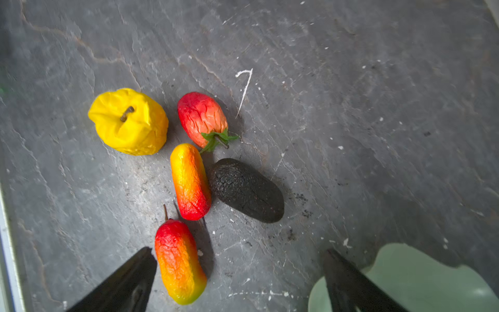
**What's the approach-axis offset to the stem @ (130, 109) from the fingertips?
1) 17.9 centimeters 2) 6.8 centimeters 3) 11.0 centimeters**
3)

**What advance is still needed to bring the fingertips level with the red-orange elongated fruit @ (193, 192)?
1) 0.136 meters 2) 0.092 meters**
2)

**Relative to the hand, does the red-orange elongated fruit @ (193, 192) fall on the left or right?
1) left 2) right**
1)

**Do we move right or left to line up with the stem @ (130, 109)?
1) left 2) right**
1)

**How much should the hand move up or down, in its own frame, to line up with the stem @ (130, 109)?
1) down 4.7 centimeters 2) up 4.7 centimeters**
2)

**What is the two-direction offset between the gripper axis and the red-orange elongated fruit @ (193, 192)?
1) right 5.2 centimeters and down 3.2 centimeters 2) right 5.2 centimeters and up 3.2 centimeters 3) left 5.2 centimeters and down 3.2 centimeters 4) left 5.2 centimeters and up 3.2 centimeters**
3)

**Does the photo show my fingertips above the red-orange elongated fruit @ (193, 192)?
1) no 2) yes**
1)

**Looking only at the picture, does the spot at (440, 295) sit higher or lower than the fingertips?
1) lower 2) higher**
1)

